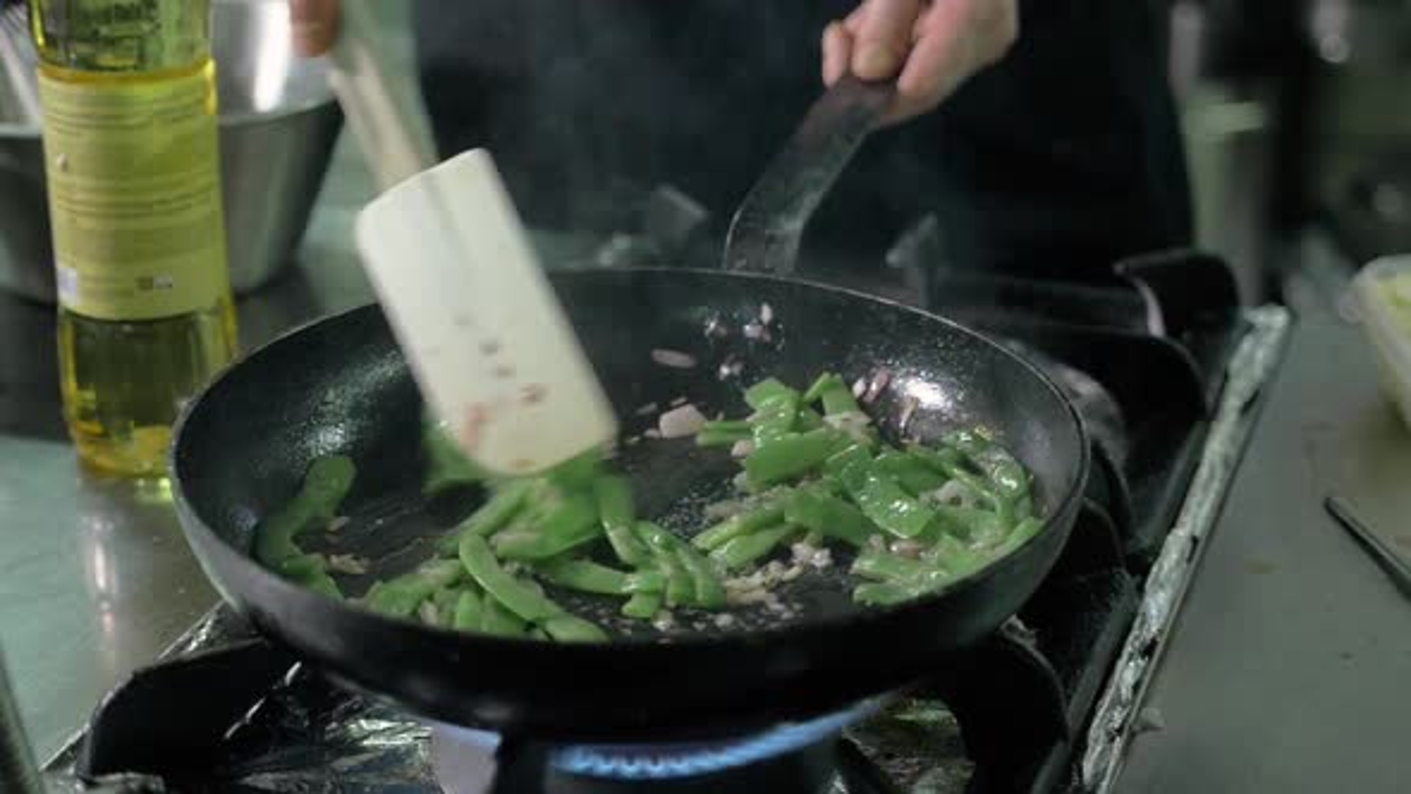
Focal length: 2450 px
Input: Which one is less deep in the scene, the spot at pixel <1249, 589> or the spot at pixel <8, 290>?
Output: The spot at pixel <1249, 589>
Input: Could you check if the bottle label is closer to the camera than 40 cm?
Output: No
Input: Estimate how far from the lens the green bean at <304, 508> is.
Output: 83.0 cm
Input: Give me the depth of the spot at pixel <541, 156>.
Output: 121.5 cm
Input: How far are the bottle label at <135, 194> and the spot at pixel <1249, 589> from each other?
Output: 41.7 cm
